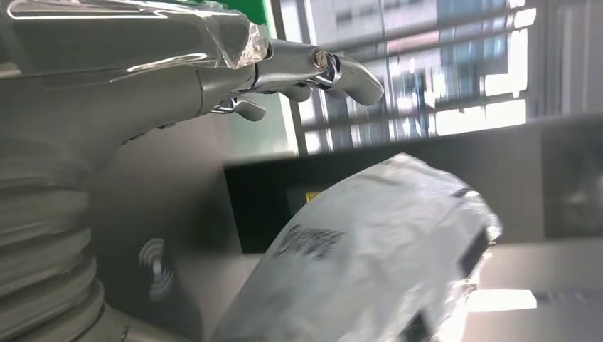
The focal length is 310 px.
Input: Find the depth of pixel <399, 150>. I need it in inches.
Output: 14.7 inches
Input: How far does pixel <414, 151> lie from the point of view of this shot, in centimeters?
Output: 37.0 centimeters
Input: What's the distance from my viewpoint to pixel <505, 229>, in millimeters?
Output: 360 millimeters
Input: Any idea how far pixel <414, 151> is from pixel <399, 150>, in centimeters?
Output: 1.8 centimeters
